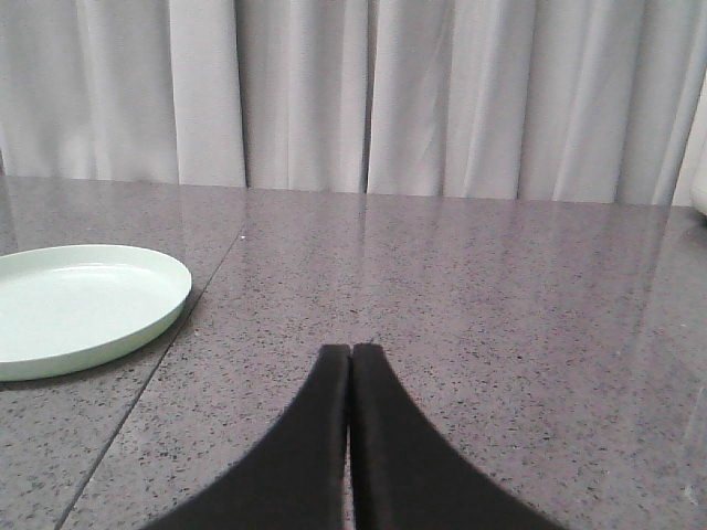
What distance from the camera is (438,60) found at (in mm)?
715

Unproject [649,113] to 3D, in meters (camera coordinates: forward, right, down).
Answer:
(0.753, 0.400, -0.181)

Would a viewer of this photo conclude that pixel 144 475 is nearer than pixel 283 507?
No

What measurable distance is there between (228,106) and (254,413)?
512 mm

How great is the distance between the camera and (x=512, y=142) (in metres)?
0.73

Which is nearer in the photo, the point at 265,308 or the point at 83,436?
the point at 83,436

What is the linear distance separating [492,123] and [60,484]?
624 mm

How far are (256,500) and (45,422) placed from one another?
0.28m

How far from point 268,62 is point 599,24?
423 millimetres

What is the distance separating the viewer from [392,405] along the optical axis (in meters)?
0.09

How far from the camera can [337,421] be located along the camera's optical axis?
85 mm

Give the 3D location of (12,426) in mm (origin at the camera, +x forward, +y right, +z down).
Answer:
(283, -175, 93)

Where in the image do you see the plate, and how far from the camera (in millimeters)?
(77, 303), 407 millimeters

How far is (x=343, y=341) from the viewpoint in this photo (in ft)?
1.22

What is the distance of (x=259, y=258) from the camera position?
51.0 cm

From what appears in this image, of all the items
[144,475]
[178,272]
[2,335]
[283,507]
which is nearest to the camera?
[283,507]

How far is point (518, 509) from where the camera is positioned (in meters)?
0.06

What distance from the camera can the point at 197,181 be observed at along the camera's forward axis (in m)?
0.76
